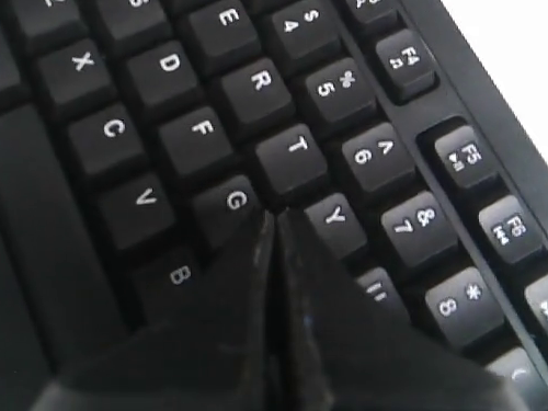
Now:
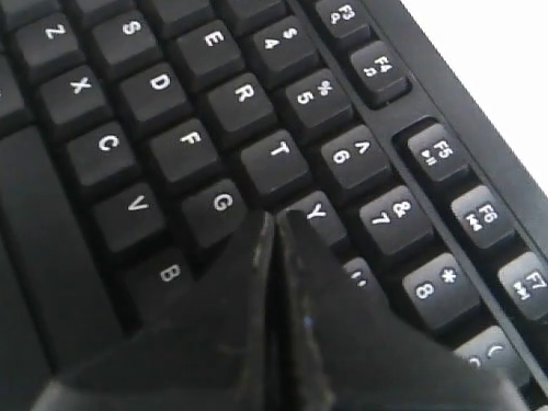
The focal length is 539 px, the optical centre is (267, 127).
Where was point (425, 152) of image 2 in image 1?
[453, 156]
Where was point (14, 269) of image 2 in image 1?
[7, 261]
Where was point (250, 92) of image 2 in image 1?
[267, 80]
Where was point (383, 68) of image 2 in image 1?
[410, 60]
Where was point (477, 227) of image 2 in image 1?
[504, 240]
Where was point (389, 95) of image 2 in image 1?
[415, 90]
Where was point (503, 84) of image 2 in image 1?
[532, 80]
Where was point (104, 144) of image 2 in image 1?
[109, 129]
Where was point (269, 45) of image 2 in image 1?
[288, 28]
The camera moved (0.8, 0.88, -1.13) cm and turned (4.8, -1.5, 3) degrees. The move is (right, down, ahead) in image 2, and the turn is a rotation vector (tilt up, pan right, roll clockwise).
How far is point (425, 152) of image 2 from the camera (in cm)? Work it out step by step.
Match in image 1: (453, 156)
Lens distortion: small
Corrected for the turn = (453, 156) rotated by (-4.8, 1.5, -3) degrees = (473, 192)
Shift in x = 473 - 425 = 48 px
Pixels from centre = 473 - 267 = 206 px
Depth = (focal length * move right - pixels from centre * move ahead) / shift = (539 * 0.8 - 206 * (-1.13)) / 48 = (431.2 - (-232.78)) / 48 = 663.98 / 48 = 13.8 cm
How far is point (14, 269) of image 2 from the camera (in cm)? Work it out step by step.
Match in image 1: (7, 261)
Lens distortion: small
Corrected for the turn = (7, 261) rotated by (-4.8, 1.5, -3) degrees = (26, 322)
Shift in y = 322 - 269 = 53 px
Pixels from centre = 322 - 127 = 195 px
Depth = (focal length * move down - pixels from centre * move ahead) / shift = (539 * 0.88 - 195 * (-1.13)) / 53 = (474.32 - (-220.35)) / 53 = 694.67 / 53 = 13.1 cm
